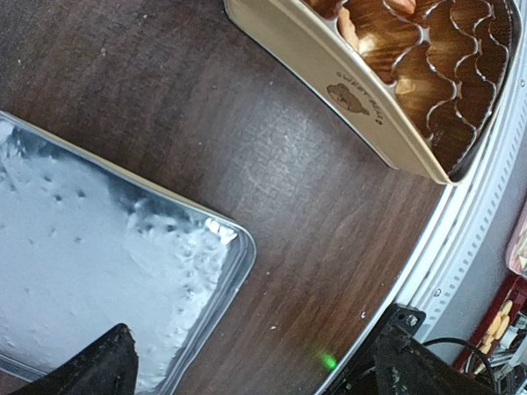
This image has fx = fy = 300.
(1) How far are the tips of the gripper jaws from the silver tray at column 70, row 263? Use centimetres. Tell me briefly.
Solution: Looks like 12.4 centimeters.
